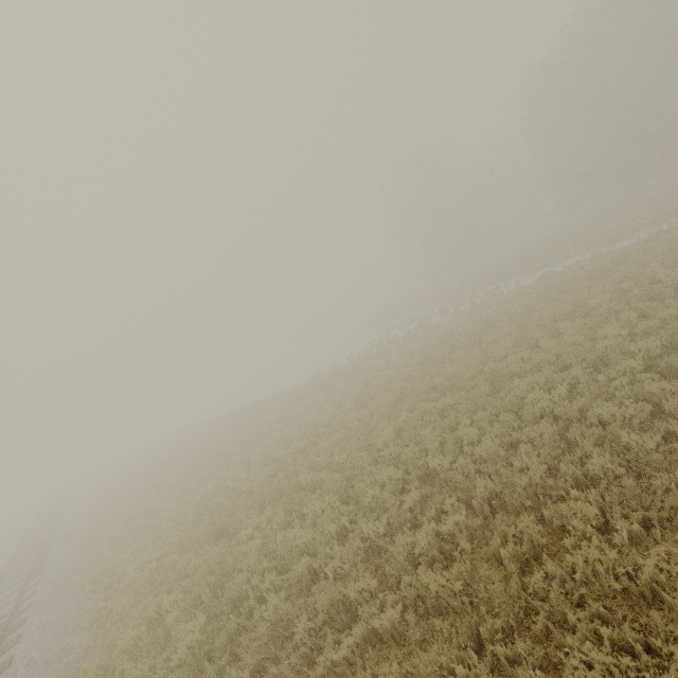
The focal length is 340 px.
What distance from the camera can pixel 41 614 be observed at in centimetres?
1057

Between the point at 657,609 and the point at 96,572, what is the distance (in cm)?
1479

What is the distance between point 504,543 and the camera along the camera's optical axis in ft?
16.8

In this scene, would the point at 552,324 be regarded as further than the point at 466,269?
No

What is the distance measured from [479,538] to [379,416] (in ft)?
22.6

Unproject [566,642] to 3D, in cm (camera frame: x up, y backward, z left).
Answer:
(-338, -378, -253)

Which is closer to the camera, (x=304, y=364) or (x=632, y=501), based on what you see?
(x=632, y=501)

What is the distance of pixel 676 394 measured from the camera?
634cm

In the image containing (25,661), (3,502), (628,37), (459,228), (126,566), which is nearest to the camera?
(25,661)

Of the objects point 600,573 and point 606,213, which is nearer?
point 600,573

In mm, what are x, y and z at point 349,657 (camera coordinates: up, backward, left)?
(-4633, -4934, -146)

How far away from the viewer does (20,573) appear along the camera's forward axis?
15641mm

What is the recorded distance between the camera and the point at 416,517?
286 inches

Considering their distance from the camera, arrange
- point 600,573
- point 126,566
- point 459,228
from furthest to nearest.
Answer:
1. point 459,228
2. point 126,566
3. point 600,573

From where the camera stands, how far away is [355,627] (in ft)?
17.2

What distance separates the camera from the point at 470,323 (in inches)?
735

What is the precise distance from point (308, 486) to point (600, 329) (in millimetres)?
9798

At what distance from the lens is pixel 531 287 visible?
19.6 meters

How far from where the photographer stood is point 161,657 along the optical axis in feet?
20.5

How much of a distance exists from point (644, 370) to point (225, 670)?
34.8 ft

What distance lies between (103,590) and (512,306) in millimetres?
19704
